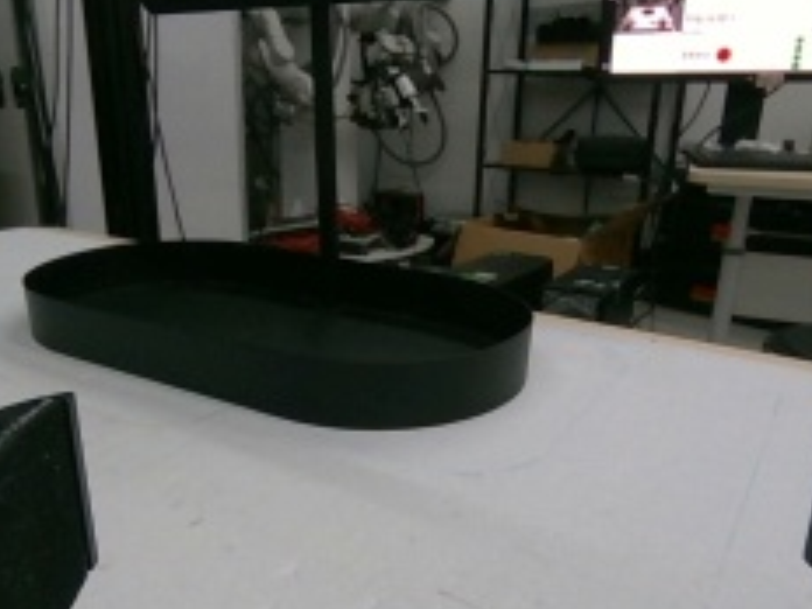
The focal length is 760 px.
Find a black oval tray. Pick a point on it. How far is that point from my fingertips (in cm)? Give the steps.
Where the fingertips would meet: pixel (426, 435), depth ≈ 11.2 cm
Black oval tray: pixel (271, 320), depth ≈ 44.5 cm
Forward = object depth − fingertip depth = 44.5 − 11.2 = 33.3 cm
Right of the fingertips ≈ -6.4 cm
Down from the fingertips ≈ -4.8 cm
Total distance = √(forward² + right² + down²) = √(33.3² + (-6.4)² + (-4.8)²) = 34.2 cm
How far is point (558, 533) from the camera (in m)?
0.24
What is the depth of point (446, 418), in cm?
31.7
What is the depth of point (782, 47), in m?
1.50
